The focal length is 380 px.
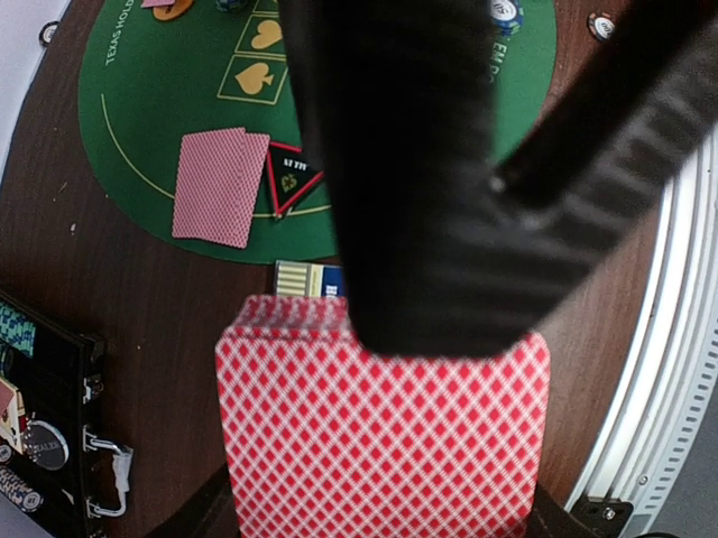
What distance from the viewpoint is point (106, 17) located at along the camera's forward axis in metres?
0.282

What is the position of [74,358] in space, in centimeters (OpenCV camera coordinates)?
(-26.3, 6.9, 26.2)

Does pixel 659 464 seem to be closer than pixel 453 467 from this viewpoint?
No

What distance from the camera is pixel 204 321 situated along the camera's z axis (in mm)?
287

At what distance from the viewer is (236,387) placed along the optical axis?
68 millimetres

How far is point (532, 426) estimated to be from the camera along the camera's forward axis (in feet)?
0.198

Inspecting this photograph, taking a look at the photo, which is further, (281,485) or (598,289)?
(598,289)

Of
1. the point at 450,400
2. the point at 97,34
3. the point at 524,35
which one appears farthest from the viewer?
the point at 97,34

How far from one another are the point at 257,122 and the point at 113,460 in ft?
1.117

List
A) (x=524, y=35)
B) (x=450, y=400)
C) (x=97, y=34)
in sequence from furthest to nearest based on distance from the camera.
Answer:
(x=97, y=34) → (x=524, y=35) → (x=450, y=400)

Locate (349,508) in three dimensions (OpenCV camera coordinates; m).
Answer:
(-0.004, 0.045, 0.066)

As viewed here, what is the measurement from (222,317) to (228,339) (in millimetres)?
236

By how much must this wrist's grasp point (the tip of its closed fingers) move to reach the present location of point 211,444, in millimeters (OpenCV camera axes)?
(-139, 91, 198)

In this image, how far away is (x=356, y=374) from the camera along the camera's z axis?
0.211ft

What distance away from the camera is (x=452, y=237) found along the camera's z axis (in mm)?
28

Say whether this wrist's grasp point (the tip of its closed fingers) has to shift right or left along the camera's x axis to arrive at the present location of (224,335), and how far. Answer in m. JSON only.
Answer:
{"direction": "left", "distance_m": 0.029}

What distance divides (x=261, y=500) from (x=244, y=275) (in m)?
0.233

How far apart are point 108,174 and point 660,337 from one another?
52.2 centimetres

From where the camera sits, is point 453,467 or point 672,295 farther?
point 672,295

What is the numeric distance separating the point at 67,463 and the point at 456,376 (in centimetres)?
46.3

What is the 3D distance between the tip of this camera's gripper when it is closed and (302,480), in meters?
0.033

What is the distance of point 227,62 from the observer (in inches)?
10.82

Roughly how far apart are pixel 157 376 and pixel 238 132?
219 mm

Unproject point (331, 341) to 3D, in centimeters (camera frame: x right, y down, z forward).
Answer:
(-0.6, 1.1, 6.5)

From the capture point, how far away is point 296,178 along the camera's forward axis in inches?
10.37

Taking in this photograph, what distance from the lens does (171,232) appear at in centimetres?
28.4

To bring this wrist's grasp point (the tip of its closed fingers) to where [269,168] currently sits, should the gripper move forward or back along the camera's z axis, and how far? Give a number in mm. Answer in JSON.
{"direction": "forward", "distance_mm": 172}
